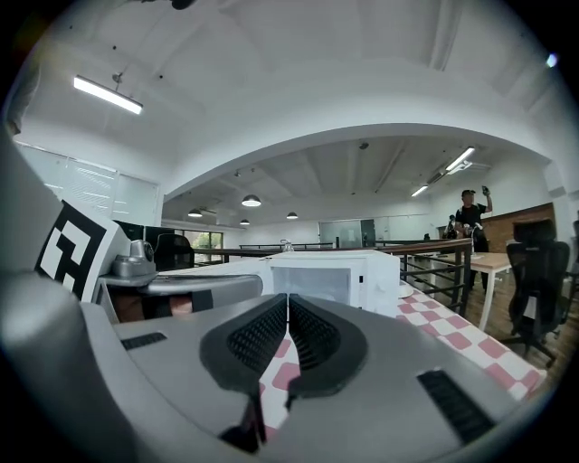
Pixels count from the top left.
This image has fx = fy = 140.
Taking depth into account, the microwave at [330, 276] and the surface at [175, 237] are 4.1 ft apart.
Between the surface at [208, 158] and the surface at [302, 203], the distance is 16.0 ft.
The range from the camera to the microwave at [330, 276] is 2.2 ft.
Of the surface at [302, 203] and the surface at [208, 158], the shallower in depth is the surface at [208, 158].
